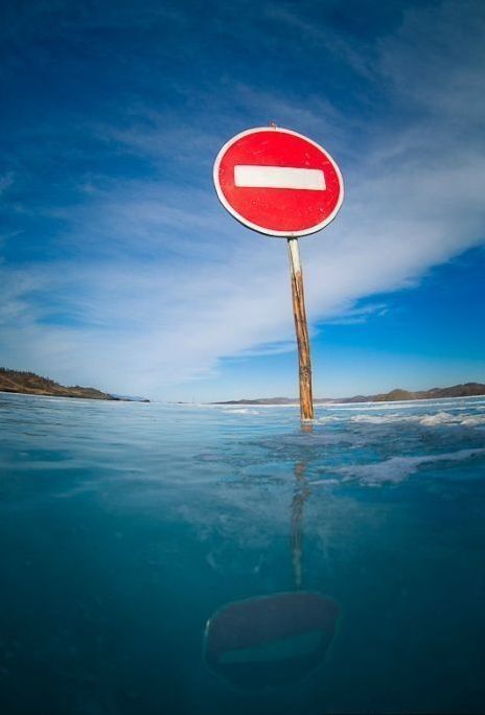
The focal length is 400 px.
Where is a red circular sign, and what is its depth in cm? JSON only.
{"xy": [278, 182], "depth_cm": 213.1}
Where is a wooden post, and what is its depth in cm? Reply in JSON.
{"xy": [300, 332], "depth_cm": 216.3}
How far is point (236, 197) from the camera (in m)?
2.091
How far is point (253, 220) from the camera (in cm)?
208.6
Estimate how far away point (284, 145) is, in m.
2.217
